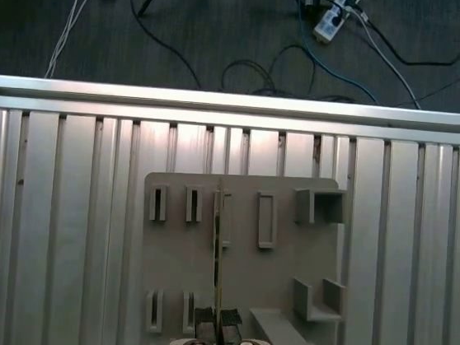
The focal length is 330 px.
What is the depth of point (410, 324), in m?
0.356
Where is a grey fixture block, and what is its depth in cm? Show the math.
Location: (330, 205)
Edge pixels: (295, 206), (345, 206)
Apparent span = 345 - 295 = 50 px
True span ≈ 4.8 cm
Depth = focal length · true span / apparent span = 330 · 4.8 / 50 = 31.7 cm
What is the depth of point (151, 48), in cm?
118.7
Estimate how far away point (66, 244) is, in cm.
34.5
